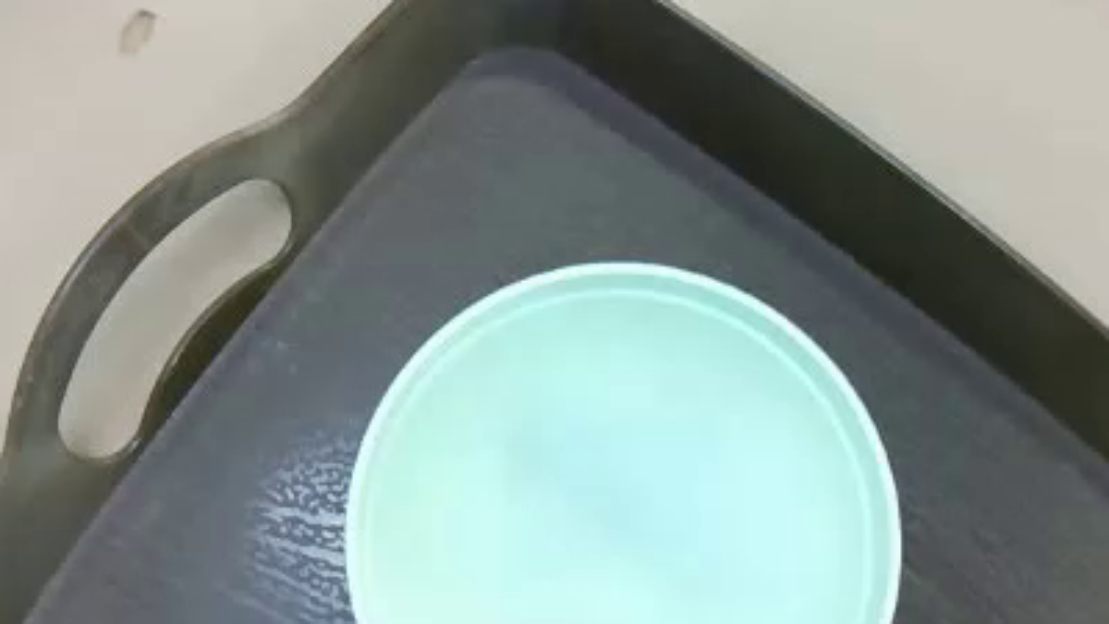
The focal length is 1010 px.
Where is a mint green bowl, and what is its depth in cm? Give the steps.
Position in the image: (625, 514)
Edges: (347, 544), (899, 544)
Span in the image = 899 - 347 = 552 px
Actual span ≈ 11.2 cm
Depth = focal length · actual span / span in the image = 1010 · 11.2 / 552 = 20.5 cm
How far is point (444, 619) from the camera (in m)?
0.20
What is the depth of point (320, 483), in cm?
24.3
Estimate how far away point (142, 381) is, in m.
0.24
